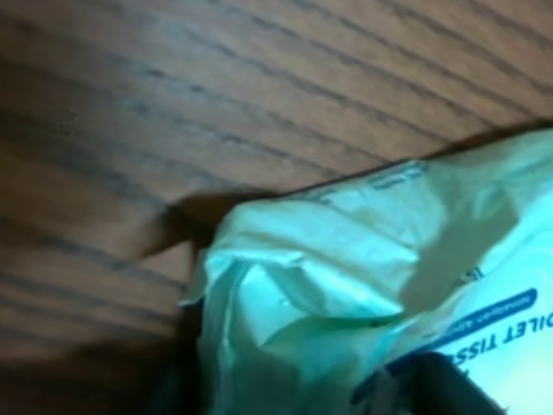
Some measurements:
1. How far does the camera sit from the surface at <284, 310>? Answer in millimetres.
91 mm
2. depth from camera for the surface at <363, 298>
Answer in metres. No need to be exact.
0.09 m
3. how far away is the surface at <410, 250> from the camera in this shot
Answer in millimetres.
99 mm
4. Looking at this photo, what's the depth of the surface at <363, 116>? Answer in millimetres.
107 mm
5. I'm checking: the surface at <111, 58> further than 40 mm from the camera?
Yes
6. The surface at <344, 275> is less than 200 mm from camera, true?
Yes
